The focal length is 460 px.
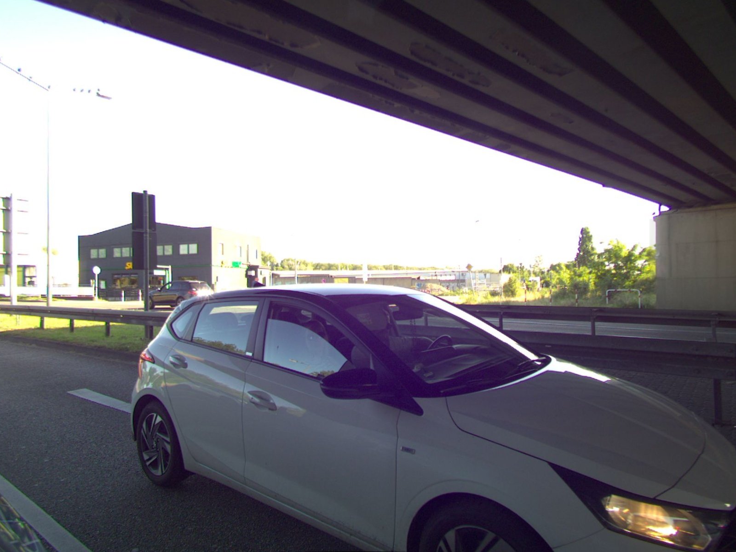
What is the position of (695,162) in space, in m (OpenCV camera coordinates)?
(10.13, -3.42, 14.47)

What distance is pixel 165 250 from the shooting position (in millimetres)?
49071

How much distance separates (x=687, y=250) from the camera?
21.1 metres

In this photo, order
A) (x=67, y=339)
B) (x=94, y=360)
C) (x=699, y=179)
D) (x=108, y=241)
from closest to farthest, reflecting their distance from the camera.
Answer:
(x=94, y=360), (x=67, y=339), (x=699, y=179), (x=108, y=241)

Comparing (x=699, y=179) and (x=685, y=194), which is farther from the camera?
(x=685, y=194)

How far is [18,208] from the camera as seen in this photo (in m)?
21.0

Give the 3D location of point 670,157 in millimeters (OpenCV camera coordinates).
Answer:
(9967, -3807, 15389)

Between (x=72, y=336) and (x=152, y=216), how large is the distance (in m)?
3.78

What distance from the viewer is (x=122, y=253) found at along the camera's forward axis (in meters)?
50.6

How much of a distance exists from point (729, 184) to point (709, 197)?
3982mm

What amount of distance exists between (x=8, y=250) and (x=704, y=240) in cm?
3133

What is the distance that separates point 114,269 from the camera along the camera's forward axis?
167 ft

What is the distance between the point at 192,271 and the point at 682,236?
4227cm

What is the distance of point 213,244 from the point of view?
47.8 metres

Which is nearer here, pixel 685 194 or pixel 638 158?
pixel 638 158

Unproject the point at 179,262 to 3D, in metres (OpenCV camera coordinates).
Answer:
(-20.18, -1.40, 48.40)

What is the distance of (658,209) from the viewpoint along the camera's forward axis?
73.2ft

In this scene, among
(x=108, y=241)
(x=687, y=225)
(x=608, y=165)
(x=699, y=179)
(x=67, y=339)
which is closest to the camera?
(x=67, y=339)

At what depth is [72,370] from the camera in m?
7.98

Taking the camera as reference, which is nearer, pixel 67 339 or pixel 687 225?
pixel 67 339

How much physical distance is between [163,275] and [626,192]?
39.6m

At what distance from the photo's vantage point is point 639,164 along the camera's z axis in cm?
1637

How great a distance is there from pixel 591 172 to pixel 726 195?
8.98 metres
